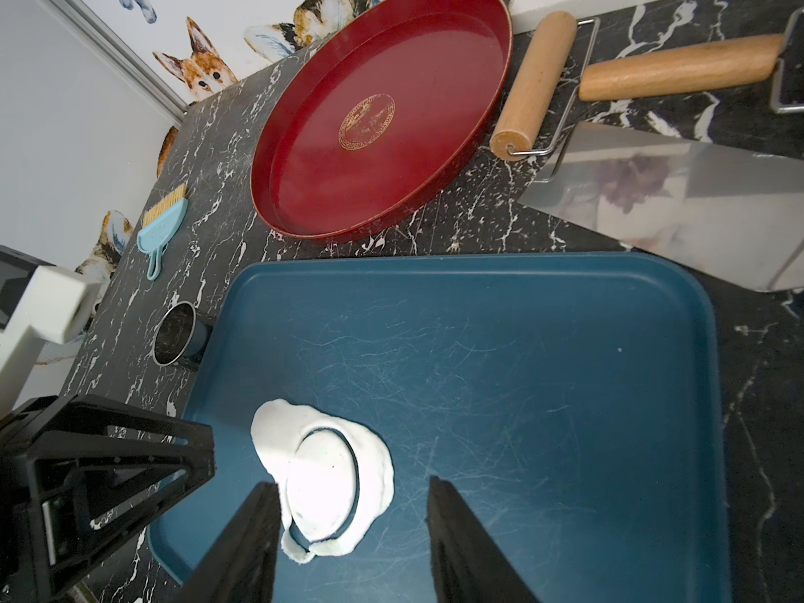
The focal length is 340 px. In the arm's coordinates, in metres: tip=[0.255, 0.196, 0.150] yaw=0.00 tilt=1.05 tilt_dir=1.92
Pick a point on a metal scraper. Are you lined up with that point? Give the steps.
Metal scraper: pixel (741, 214)
Where the gripper would land if lowered straight down: (470, 498)
Offset right in the picture ≈ 0.161 m
Offset up in the picture ≈ 0.126 m
Picture right, in the arm's axes = (cos(yaw), sin(yaw)) = (cos(0.00), sin(0.00)) = (1.000, 0.000)
Picture up, in the arm's axes = (-sin(yaw), cos(yaw)) = (0.000, 1.000)
Move = offset right × picture right + offset up × picture up = 0.161 × (1.000, 0.000) + 0.126 × (0.000, 1.000) = (0.161, 0.126) m
New position = tip + move = (0.255, 0.196) + (0.161, 0.126) = (0.416, 0.322) m
Length of the move = √(0.161² + 0.126²) = 0.204 m
Lined up (within 0.02 m)? 0.204 ≥ 0.02, so no
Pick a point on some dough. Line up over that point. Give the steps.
Dough: pixel (303, 453)
Where the gripper would land if lowered straight down: (470, 498)
Offset right in the picture ≈ -0.120 m
Offset up in the picture ≈ 0.027 m
Picture right, in the arm's axes = (cos(yaw), sin(yaw)) = (cos(0.00), sin(0.00)) = (1.000, 0.000)
Picture up, in the arm's axes = (-sin(yaw), cos(yaw)) = (0.000, 1.000)
Move = offset right × picture right + offset up × picture up = -0.120 × (1.000, 0.000) + 0.027 × (0.000, 1.000) = (-0.120, 0.027) m
New position = tip + move = (0.255, 0.196) + (-0.120, 0.027) = (0.135, 0.223) m
Length of the move = √((-0.120)² + 0.027²) = 0.123 m
Already lined up (within 0.02 m)? 0.123 ≥ 0.02, so no
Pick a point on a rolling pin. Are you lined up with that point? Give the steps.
Rolling pin: pixel (711, 66)
Where the gripper would land if lowered straight down: (470, 498)
Offset right in the picture ≈ 0.174 m
Offset up in the picture ≈ 0.208 m
Picture right, in the arm's axes = (cos(yaw), sin(yaw)) = (cos(0.00), sin(0.00)) = (1.000, 0.000)
Picture up, in the arm's axes = (-sin(yaw), cos(yaw)) = (0.000, 1.000)
Move = offset right × picture right + offset up × picture up = 0.174 × (1.000, 0.000) + 0.208 × (0.000, 1.000) = (0.174, 0.208) m
New position = tip + move = (0.255, 0.196) + (0.174, 0.208) = (0.429, 0.404) m
Length of the move = √(0.174² + 0.208²) = 0.271 m
Lined up (within 0.02 m)? 0.271 ≥ 0.02, so no
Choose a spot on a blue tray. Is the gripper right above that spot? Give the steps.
Blue tray: pixel (527, 373)
Where the gripper would land if lowered straight down: (470, 498)
Offset right in the picture ≈ 0.043 m
Offset up in the picture ≈ 0.061 m
Picture right, in the arm's axes = (cos(yaw), sin(yaw)) = (cos(0.00), sin(0.00)) = (1.000, 0.000)
Picture up, in the arm's axes = (-sin(yaw), cos(yaw)) = (0.000, 1.000)
Move = offset right × picture right + offset up × picture up = 0.043 × (1.000, 0.000) + 0.061 × (0.000, 1.000) = (0.043, 0.061) m
New position = tip + move = (0.255, 0.196) + (0.043, 0.061) = (0.298, 0.257) m
Length of the move = √(0.043² + 0.061²) = 0.075 m
Lined up (within 0.02 m)? 0.075 ≥ 0.02, so no
